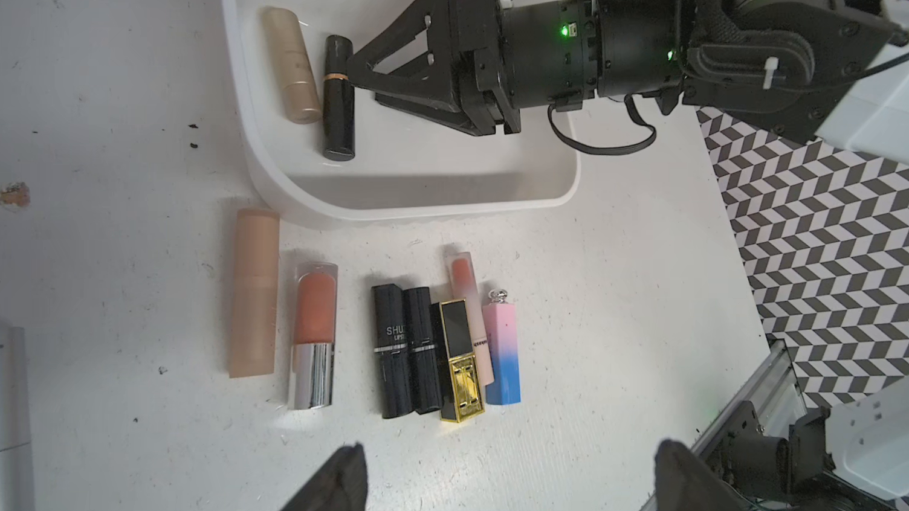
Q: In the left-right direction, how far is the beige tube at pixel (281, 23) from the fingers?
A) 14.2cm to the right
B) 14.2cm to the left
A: B) 14.2cm to the left
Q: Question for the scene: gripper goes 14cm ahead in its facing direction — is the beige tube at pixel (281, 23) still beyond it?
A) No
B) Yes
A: B) Yes
